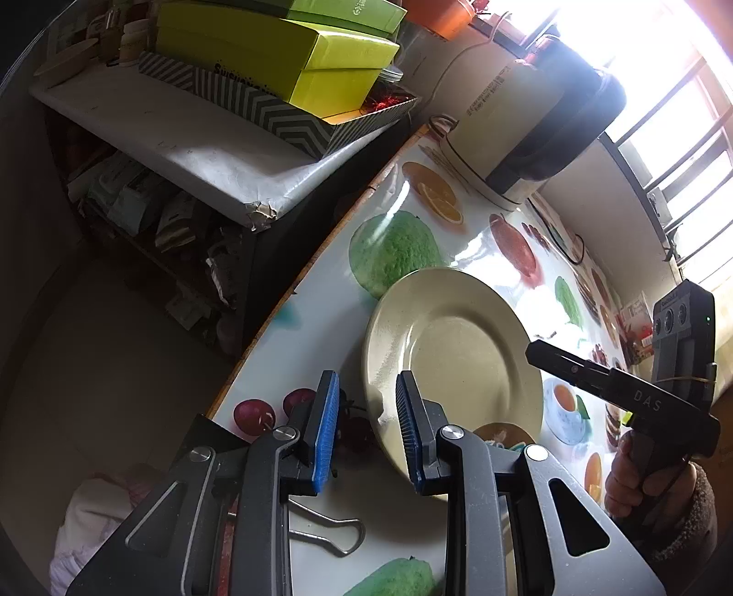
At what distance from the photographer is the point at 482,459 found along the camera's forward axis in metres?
0.063

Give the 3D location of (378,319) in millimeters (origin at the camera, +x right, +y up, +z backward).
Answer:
(7, -6, -144)

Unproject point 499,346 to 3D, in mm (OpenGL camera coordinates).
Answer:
(99, -29, -189)

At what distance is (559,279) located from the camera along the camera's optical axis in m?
0.324

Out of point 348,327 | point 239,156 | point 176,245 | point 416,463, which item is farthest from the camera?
point 176,245

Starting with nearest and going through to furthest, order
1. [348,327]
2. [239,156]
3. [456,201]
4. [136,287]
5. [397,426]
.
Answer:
[397,426]
[348,327]
[239,156]
[456,201]
[136,287]

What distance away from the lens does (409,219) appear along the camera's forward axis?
217mm

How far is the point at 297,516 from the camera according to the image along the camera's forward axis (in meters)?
0.102

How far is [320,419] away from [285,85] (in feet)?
0.760

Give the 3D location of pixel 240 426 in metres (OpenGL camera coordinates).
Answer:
(-0.056, -0.054, -0.111)

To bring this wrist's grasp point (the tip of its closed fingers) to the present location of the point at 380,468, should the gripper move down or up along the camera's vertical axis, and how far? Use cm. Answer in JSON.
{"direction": "down", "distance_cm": 4.8}

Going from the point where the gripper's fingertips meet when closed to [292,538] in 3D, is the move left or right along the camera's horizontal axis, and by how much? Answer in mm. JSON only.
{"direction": "left", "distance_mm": 34}

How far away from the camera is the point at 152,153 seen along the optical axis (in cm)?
14.7

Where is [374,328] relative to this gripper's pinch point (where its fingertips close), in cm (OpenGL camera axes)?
(0.5, 2.4, -1.0)

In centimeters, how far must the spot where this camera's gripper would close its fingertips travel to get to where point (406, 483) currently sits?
6.5

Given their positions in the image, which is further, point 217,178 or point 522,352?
point 522,352

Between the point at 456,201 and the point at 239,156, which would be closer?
the point at 239,156

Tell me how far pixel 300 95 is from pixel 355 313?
0.185 meters

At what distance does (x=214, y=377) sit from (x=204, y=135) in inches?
26.10

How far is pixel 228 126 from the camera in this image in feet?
0.615

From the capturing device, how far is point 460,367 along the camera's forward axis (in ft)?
0.551

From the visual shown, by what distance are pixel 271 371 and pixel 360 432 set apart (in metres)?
0.054

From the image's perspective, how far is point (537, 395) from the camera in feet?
0.576

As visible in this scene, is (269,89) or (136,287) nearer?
(269,89)

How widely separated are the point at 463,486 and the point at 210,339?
768mm

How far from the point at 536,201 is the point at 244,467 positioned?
0.581m

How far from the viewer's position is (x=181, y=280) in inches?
15.58
